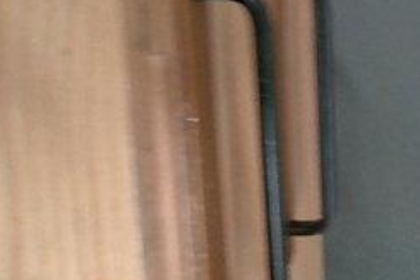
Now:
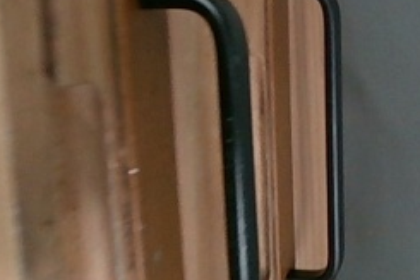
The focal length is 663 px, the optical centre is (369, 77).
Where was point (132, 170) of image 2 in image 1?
[193, 119]
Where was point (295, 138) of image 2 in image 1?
[291, 111]
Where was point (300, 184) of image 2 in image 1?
[296, 151]
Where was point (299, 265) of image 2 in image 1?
[297, 216]
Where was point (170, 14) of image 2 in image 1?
[212, 5]
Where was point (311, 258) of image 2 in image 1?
[307, 211]
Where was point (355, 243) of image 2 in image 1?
[340, 207]
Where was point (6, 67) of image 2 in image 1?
[124, 39]
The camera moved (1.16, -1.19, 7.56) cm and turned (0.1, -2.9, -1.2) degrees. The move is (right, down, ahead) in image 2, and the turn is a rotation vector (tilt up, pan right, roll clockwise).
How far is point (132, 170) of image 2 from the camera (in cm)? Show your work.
In image 1: (193, 119)
Lens distortion: small
Corrected for the turn = (193, 119) rotated by (-0.1, 2.9, 1.2) degrees = (228, 116)
Disparity in x = 228 − 132 = 96 px
Pixels from centre = 228 − 369 = -141 px
Depth = (focal length × move right − pixels from centre × move ahead) ÷ disparity = (663 × 1.16 − (-141) × 7.56) ÷ 96 = (769.08 − (-1065.96)) ÷ 96 = 1835.04 ÷ 96 = 19.1 cm
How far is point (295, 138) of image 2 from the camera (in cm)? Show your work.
In image 1: (291, 111)
Lens distortion: small
Corrected for the turn = (291, 111) rotated by (-0.1, 2.9, 1.2) degrees = (324, 111)
Disparity in x = 324 − 295 = 29 px
Pixels from centre = 324 − 369 = -45 px
Depth = (focal length × move right − pixels from centre × move ahead) ÷ disparity = (663 × 1.16 − (-45) × 7.56) ÷ 29 = (769.08 − (-340.2)) ÷ 29 = 1109.28 ÷ 29 = 38.3 cm
